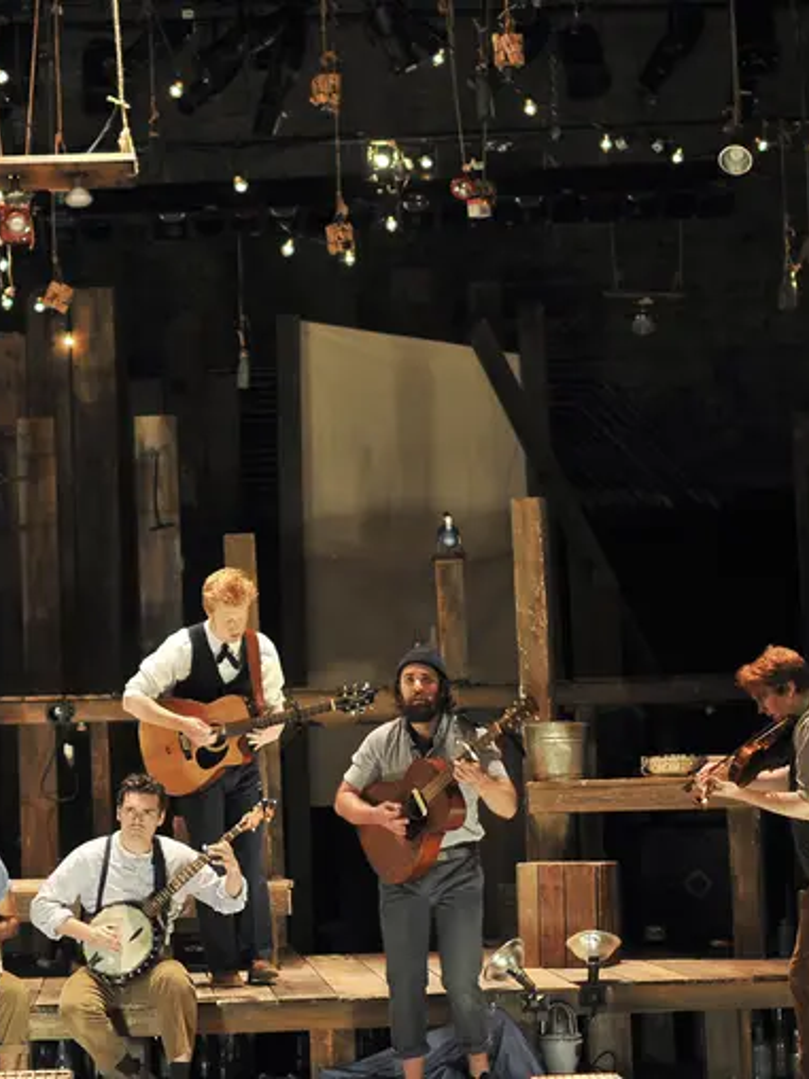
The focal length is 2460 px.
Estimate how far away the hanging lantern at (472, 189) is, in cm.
1196.9
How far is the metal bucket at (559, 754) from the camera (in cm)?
1197.7
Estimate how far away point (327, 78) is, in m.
11.094
